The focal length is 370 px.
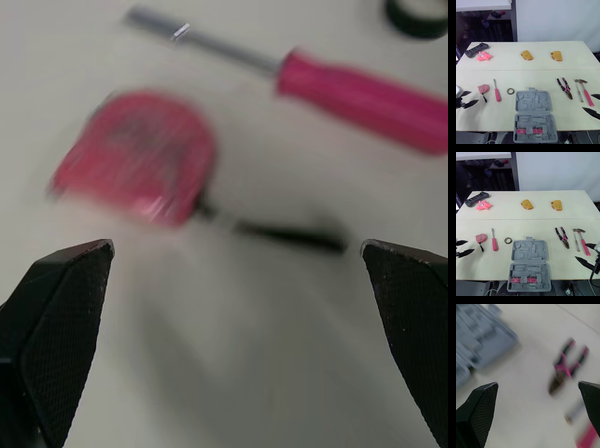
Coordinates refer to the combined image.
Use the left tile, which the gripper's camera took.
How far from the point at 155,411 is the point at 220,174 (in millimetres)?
97

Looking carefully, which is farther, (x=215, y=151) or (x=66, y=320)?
(x=215, y=151)

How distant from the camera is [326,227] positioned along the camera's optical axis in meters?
0.15

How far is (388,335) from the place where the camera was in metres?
0.09

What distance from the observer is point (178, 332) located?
0.444 ft

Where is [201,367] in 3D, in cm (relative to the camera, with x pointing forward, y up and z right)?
(13.1, -5.1, -0.8)

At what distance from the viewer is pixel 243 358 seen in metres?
0.13

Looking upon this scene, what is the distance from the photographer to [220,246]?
0.15 metres

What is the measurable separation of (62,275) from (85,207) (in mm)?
91

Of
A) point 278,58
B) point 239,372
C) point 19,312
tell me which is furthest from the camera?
point 278,58

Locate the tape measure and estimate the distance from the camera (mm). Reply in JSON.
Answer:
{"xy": [140, 158], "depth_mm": 150}

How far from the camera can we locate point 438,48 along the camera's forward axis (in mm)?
195

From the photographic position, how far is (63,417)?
66 mm

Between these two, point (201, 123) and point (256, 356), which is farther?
point (201, 123)

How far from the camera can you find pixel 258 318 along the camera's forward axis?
0.14 metres

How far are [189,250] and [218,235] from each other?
0.01 m

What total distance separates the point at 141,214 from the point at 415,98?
127 mm

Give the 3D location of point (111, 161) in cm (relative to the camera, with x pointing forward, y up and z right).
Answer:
(15.1, 2.6, -4.7)
